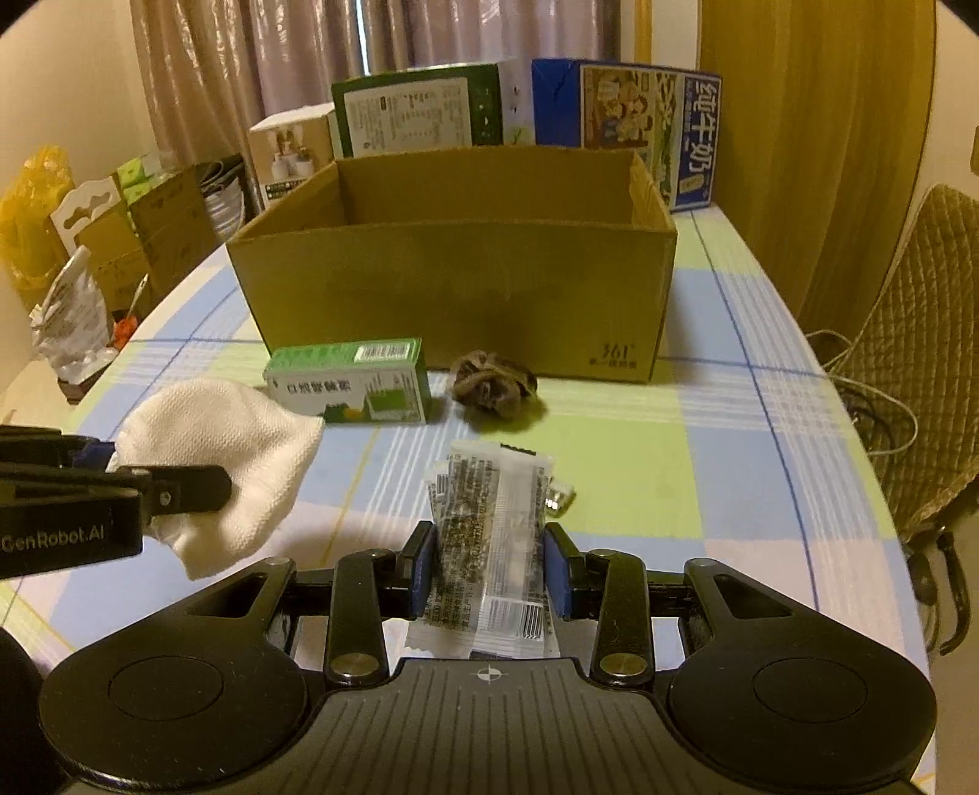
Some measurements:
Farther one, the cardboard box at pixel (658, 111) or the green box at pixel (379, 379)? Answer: the cardboard box
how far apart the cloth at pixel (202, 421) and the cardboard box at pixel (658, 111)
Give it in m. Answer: 0.602 m
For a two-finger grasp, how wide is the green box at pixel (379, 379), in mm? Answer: 58 mm
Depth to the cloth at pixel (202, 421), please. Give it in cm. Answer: 16.3 cm
